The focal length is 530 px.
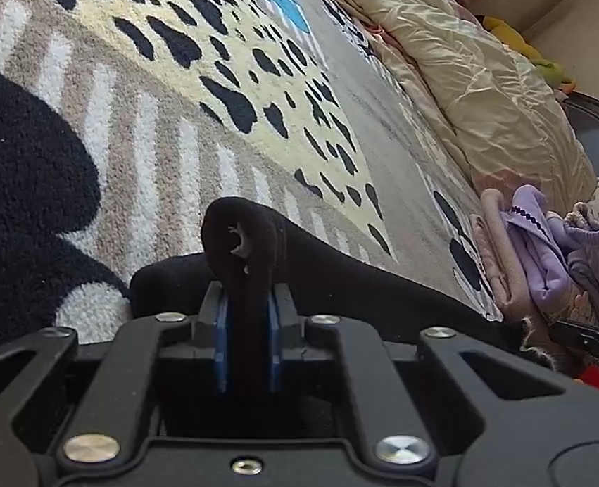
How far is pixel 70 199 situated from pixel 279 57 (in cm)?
30.0

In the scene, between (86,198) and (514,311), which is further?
(514,311)

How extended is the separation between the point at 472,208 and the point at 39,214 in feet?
2.52

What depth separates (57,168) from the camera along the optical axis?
15.2cm

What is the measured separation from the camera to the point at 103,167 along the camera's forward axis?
0.17 meters

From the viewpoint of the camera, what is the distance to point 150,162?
0.655 feet

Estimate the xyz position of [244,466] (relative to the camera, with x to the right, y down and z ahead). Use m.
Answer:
(-0.006, 0.029, 0.063)

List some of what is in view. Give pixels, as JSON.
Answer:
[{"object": "black garment", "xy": [246, 235]}]

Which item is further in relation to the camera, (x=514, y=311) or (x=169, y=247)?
(x=514, y=311)

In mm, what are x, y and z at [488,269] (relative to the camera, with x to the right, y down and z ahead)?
(246, 38, 651)

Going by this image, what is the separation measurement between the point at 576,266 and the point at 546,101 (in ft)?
2.21

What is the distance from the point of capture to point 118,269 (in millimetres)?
153

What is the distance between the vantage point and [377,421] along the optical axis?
0.07 metres

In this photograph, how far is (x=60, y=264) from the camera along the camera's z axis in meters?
0.14

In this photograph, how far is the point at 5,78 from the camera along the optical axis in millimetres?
151

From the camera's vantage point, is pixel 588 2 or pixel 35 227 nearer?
pixel 35 227

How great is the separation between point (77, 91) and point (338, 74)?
1.478ft

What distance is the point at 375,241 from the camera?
1.177 feet
